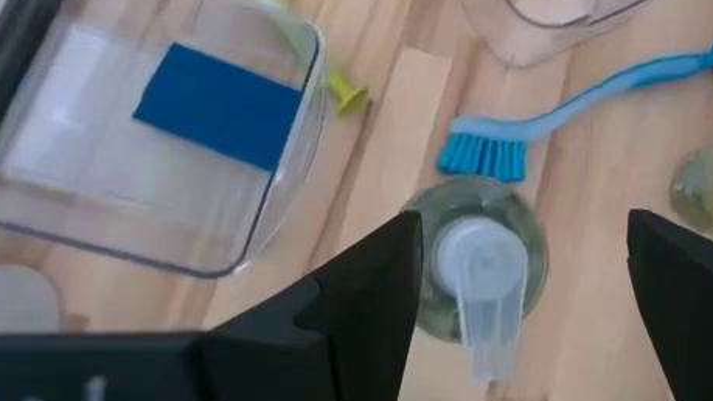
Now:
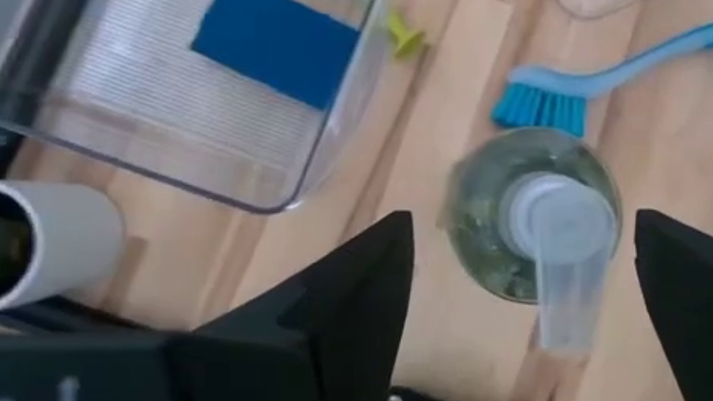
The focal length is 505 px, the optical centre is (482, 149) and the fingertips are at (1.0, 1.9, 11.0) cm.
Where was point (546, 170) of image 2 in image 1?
[475, 214]
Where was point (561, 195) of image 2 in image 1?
[482, 235]
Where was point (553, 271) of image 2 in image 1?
[474, 310]
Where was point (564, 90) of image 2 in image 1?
[504, 136]
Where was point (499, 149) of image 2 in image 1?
[437, 198]
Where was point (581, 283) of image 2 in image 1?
[501, 319]
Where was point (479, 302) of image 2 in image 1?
[434, 349]
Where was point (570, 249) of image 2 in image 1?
[490, 288]
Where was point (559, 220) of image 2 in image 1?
[480, 262]
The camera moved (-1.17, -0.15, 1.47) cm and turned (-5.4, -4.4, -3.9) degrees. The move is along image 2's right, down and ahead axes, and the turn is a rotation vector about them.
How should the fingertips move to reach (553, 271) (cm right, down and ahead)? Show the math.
Match in image 1: (474, 310)
Lens distortion: small
With the camera's turn undone = (474, 310) rotated by (5.4, 4.4, 3.9) degrees = (503, 260)
Disparity in x = 503 - 553 = -50 px
Pixels from centre = 503 - 482 = 21 px
Depth = (focal length · move right - pixels from centre · move ahead) / disparity = (505 · (-1.17) - 21 · 1.47) / (-50) = (-590.85 - 30.87) / (-50) = -621.72 / (-50) = 12.4 cm
Right of the camera = (x - centre x) · depth / focal length = (553 - 482) · 12.4 / 505 = 1.7 cm
Down from the camera = (y - centre y) · depth / focal length = (271 - 149) · 12.4 / 505 = 3.0 cm
Offset = (right, down, depth) - fingertips = (1.7, 3.0, 12.4) - (1.0, 1.9, 11.0) = (0.7, 1.1, 1.4) cm
Between the fingers? maybe
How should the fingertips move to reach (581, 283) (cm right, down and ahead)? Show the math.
Match in image 1: (501, 319)
Lens distortion: small
With the camera's turn undone = (501, 319) rotated by (5.4, 4.4, 3.9) degrees = (529, 270)
Disparity in x = 529 - 581 = -52 px
Pixels from centre = 529 - 482 = 47 px
Depth = (focal length · move right - pixels from centre · move ahead) / disparity = (505 · (-1.17) - 47 · 1.47) / (-52) = (-590.85 - 69.09) / (-52) = -659.94 / (-52) = 12.7 cm
Right of the camera = (x - centre x) · depth / focal length = (581 - 482) · 12.7 / 505 = 2.5 cm
Down from the camera = (y - centre y) · depth / focal length = (283 - 149) · 12.7 / 505 = 3.4 cm
Offset = (right, down, depth) - fingertips = (2.5, 3.4, 12.7) - (1.0, 1.9, 11.0) = (1.5, 1.5, 1.7) cm
Between the fingers? no
